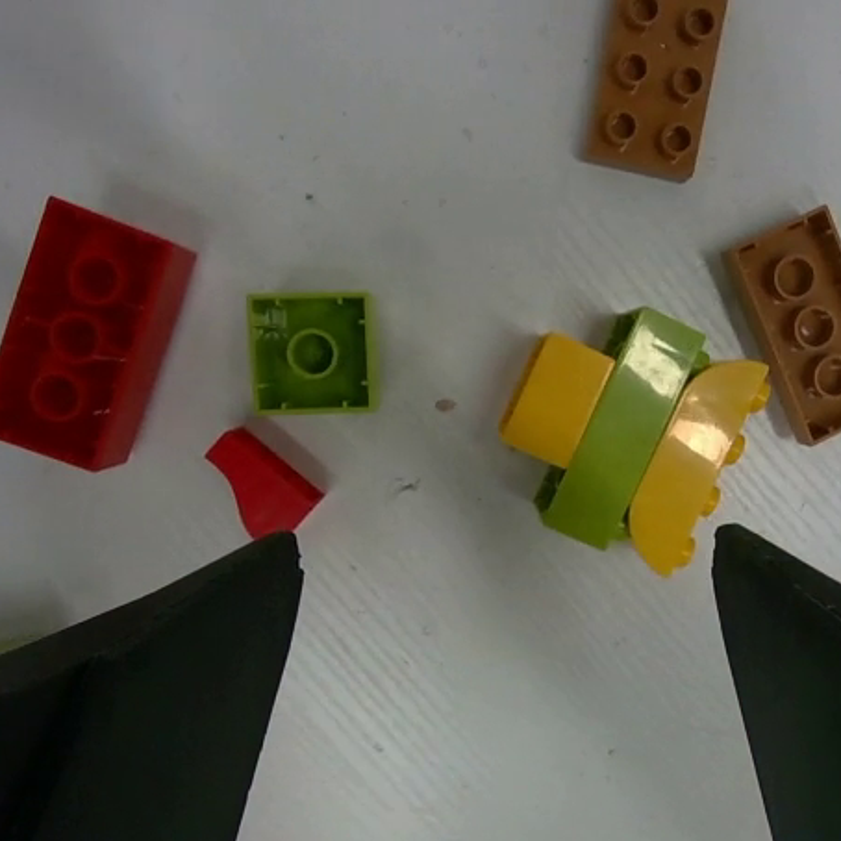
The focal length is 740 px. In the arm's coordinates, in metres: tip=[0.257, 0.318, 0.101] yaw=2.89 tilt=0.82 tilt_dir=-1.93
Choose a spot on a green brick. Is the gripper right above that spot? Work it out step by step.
Green brick: at (308, 338)
Where the gripper would land: (487, 499)
Error right in the picture ≈ -0.047 m
Error up in the picture ≈ 0.047 m
Picture right, in the arm's axes = (cos(yaw), sin(yaw)) = (cos(2.89), sin(2.89)) = (-0.969, 0.249)
Picture up, in the arm's axes = (-sin(yaw), cos(yaw)) = (-0.249, -0.969)
Move = error right × picture right + error up × picture up = -0.047 × (-0.969, 0.249) + 0.047 × (-0.249, -0.969) = (0.034, -0.057) m
New position = tip + move = (0.257, 0.318) + (0.034, -0.057) = (0.291, 0.261) m
Length of the move = √(0.034² + (-0.057)²) = 0.066 m
Lined up (within 0.02 m)? 0.066 ≥ 0.02, so no
